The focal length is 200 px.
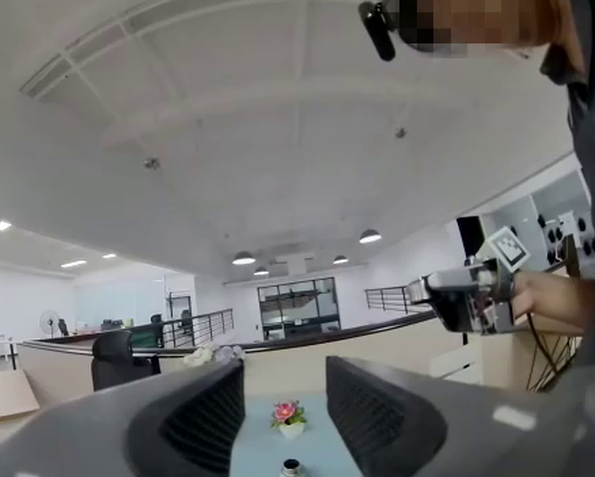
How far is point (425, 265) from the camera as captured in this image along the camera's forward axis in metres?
4.664

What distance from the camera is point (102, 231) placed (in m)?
2.025

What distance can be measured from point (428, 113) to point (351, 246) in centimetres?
446.8

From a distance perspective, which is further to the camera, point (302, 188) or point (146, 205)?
point (302, 188)

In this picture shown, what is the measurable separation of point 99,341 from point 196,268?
419.4 centimetres

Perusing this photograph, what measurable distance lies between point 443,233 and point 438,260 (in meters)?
0.639

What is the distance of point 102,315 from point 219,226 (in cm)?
388.5

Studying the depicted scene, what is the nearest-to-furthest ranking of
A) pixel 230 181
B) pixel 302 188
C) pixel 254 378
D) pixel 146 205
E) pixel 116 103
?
pixel 254 378, pixel 116 103, pixel 146 205, pixel 230 181, pixel 302 188

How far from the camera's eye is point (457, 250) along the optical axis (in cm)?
385.3

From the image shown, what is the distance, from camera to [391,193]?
14.653 feet

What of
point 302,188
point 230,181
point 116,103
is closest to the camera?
point 116,103

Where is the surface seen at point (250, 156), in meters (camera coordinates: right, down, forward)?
(-0.719, -1.304, 3.108)

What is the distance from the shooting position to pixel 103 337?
2.465 ft

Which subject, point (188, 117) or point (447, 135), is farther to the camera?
point (447, 135)

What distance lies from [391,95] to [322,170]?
164.3cm

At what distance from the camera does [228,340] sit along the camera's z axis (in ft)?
18.554

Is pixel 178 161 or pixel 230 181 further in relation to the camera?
pixel 230 181

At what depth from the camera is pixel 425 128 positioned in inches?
112.93

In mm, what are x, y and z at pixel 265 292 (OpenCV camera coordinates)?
(-1044, 1792, 6507)

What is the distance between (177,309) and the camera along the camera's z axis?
15.468 ft

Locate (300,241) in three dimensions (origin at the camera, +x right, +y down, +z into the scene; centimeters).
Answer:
(10.5, 7.8, 616.9)

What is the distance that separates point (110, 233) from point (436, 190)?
19.406 ft

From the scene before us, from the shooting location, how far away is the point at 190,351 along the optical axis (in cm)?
90.9
